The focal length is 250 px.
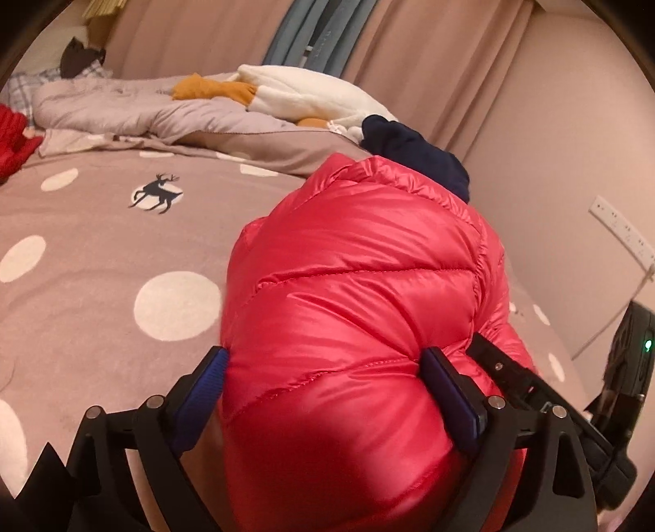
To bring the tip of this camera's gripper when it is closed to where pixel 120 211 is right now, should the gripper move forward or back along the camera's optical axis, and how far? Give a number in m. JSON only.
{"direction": "forward", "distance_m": 0.067}

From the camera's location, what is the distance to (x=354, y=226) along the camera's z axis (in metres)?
0.107

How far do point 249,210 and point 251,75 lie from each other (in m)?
0.463

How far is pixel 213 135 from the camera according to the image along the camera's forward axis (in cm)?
35.2

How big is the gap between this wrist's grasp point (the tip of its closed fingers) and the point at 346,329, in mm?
48

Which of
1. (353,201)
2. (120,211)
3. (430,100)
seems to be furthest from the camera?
(430,100)

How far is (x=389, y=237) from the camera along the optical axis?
104 millimetres

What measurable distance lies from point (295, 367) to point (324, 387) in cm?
1.2

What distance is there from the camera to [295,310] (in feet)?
0.294

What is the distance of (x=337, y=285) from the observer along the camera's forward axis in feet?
0.308

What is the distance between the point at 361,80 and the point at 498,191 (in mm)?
871

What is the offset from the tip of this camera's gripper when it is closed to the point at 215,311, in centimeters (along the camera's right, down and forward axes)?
(-8.0, -1.3, 4.0)

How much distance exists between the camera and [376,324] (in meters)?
0.090

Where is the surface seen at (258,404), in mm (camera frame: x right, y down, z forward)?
(-24, 43, 78)

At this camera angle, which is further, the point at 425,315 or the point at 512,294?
the point at 512,294

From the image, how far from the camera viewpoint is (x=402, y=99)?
0.976 metres

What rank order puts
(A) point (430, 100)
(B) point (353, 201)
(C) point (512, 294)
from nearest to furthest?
1. (B) point (353, 201)
2. (C) point (512, 294)
3. (A) point (430, 100)

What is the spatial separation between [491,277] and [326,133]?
1.349 ft

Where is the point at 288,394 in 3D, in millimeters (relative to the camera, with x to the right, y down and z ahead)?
(-12, 36, 75)

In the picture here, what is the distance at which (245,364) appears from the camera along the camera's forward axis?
0.288 feet

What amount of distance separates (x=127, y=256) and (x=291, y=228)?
0.161 meters

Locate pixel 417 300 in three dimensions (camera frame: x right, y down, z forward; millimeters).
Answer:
(37, 8, 98)

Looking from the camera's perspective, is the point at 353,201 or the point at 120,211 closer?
the point at 353,201

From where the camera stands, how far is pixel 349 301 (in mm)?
91

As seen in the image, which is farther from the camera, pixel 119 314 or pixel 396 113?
pixel 396 113

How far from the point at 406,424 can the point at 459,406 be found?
0.019m

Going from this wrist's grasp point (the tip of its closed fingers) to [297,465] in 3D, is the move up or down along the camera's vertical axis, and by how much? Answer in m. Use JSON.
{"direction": "down", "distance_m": 0.024}
